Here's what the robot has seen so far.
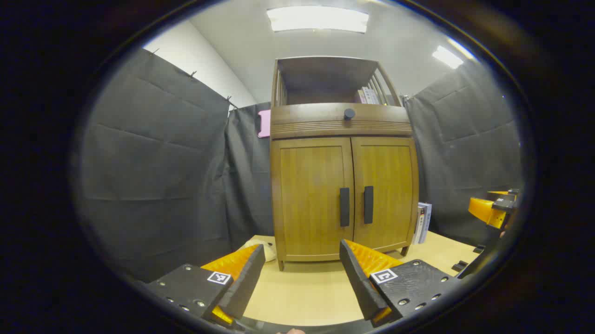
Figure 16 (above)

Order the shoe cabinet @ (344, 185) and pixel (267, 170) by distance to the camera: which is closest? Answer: the shoe cabinet @ (344, 185)
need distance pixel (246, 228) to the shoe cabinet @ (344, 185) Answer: 101.1 cm
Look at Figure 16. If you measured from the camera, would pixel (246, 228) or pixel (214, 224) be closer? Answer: pixel (214, 224)
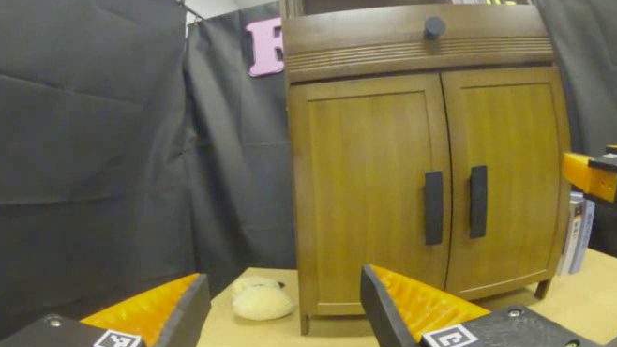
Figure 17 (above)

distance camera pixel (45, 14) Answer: 52.5 cm
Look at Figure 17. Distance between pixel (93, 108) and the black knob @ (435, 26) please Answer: 100.2 cm
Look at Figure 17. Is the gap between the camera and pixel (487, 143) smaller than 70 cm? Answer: yes
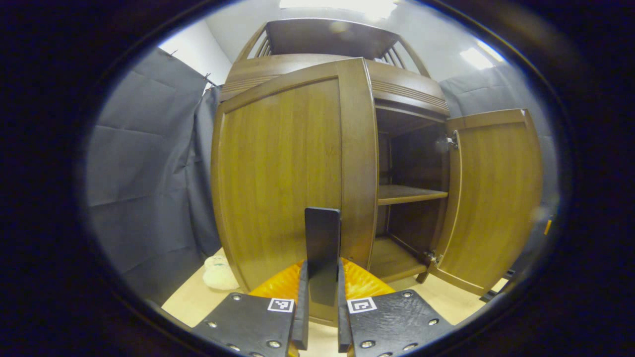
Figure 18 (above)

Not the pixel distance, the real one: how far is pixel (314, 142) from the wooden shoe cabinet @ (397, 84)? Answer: 17.0 cm
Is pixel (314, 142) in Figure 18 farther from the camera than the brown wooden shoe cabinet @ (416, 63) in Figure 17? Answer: no
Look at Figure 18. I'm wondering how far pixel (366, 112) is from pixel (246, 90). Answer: 15.5 cm
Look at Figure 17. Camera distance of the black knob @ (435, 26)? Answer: 45.2 cm
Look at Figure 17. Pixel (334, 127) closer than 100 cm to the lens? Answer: yes
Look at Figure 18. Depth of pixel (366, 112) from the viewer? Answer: 11.7 cm
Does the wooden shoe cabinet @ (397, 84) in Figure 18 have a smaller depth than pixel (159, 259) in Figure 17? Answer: yes
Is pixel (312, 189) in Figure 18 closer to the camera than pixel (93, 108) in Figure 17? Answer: yes
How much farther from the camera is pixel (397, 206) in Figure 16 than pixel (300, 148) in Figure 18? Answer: 24.4 cm
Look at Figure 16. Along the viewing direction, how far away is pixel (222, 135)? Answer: 121.2 cm
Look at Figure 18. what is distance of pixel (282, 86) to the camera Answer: 14.6 cm
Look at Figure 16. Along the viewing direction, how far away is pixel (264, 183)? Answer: 113.4 cm
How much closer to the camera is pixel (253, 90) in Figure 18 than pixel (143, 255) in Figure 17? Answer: 80.3 cm
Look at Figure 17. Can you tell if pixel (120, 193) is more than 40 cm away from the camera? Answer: yes
